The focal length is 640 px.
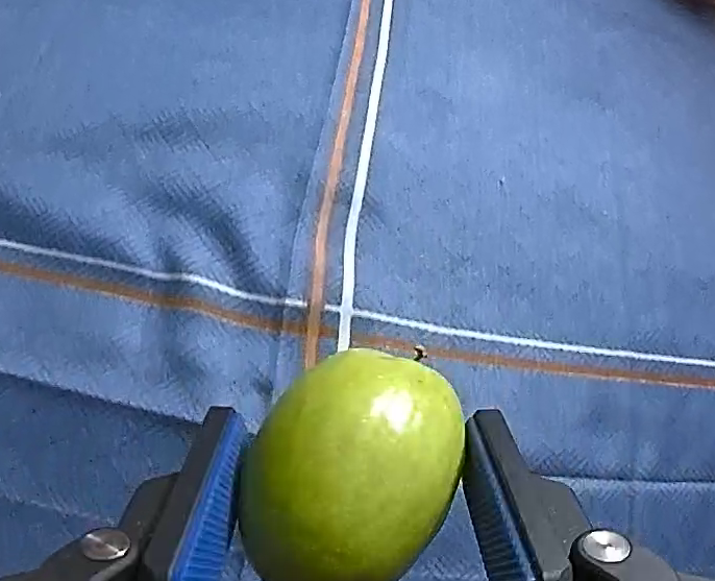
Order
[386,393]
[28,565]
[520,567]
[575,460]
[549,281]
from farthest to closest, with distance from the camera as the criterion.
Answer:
[549,281]
[575,460]
[28,565]
[386,393]
[520,567]

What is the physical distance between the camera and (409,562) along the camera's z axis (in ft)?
0.34

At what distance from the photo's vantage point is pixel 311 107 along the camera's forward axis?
0.730 feet

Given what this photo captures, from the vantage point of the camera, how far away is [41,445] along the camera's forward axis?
0.16 metres

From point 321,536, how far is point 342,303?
108mm

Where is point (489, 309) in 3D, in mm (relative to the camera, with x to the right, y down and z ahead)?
(43, 6, 206)

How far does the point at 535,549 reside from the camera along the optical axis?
0.08 meters

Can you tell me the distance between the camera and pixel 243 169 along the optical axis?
0.21 m

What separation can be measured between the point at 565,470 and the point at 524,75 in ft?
0.52

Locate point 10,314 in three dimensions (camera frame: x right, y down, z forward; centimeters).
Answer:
(-10.6, 0.9, 17.6)

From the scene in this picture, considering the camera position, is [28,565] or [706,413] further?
[706,413]

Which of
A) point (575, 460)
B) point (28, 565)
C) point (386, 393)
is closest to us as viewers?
point (386, 393)

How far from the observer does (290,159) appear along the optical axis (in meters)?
0.21

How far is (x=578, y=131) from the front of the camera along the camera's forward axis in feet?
0.80

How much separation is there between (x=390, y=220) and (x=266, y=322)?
55 millimetres

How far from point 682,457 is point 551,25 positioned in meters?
0.19

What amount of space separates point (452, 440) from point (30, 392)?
12.7 centimetres

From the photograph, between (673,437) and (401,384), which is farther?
(673,437)

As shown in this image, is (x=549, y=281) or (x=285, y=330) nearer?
(x=285, y=330)

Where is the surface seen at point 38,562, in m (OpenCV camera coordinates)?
(-0.089, 0.078, 0.152)

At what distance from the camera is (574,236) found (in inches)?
8.79

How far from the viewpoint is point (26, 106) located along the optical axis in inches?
7.93

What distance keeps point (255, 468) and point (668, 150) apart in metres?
0.23
